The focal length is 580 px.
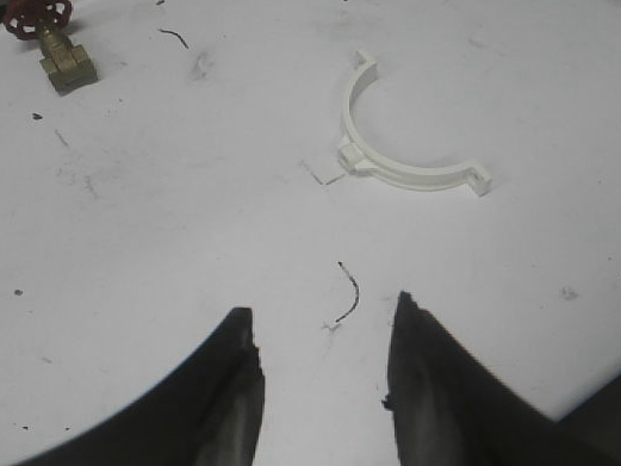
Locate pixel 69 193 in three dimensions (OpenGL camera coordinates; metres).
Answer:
(-0.168, 0.028, -0.417)

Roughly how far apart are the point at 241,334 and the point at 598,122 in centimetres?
41.4

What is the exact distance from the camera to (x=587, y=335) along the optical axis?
1.172 feet

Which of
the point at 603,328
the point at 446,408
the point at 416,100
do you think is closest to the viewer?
the point at 446,408

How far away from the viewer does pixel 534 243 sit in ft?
1.275

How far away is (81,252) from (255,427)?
31.5 centimetres

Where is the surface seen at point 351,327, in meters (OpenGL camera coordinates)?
(0.025, -0.059, -0.365)

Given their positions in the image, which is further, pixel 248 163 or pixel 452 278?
pixel 248 163

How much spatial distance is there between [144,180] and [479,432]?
0.378 metres

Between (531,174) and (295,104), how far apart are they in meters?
0.184

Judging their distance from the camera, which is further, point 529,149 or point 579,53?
point 579,53

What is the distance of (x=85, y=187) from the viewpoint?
41.9cm

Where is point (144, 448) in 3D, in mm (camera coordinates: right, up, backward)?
(-19, -25, -70)

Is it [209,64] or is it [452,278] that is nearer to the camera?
[452,278]

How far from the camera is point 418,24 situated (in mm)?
489

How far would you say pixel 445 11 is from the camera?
1.628ft

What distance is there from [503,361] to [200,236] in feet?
0.688

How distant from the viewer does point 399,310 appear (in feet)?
0.429

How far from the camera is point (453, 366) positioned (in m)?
0.092

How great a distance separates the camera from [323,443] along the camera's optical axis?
33.3cm

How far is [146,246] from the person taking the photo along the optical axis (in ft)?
1.298

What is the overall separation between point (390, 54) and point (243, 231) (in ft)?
0.650

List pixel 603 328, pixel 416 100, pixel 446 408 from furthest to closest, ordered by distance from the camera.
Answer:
1. pixel 416 100
2. pixel 603 328
3. pixel 446 408
